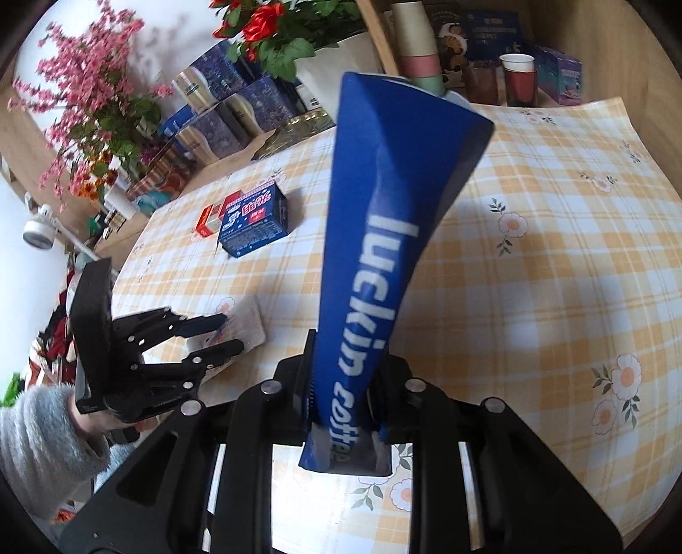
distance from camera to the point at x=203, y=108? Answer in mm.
Approx. 594 millimetres
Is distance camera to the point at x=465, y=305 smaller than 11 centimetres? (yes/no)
No
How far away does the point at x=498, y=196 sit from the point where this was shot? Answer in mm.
Approx. 230 millimetres
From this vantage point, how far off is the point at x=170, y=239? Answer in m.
Approx. 0.470 metres
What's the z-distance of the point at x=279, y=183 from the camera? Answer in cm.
Approx. 39.8 centimetres
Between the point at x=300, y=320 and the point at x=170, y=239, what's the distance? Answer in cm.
Approx. 41.6 centimetres
